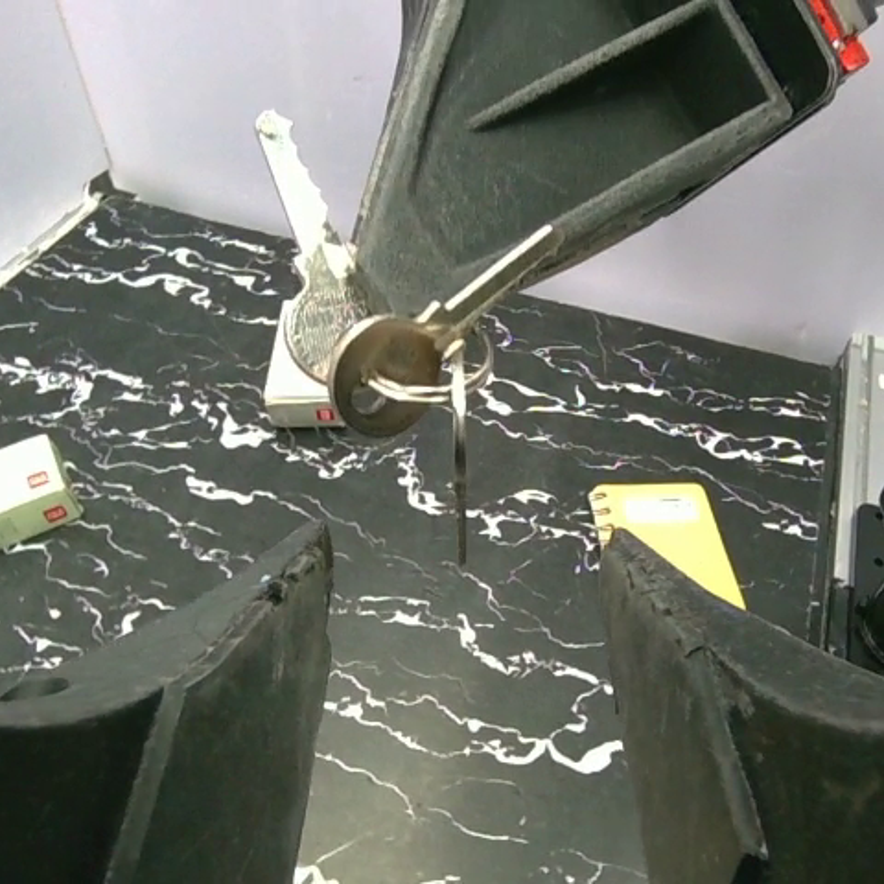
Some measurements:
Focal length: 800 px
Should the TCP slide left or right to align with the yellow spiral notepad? Right, no doubt.
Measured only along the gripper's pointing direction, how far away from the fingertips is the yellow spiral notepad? 0.230 m forward.
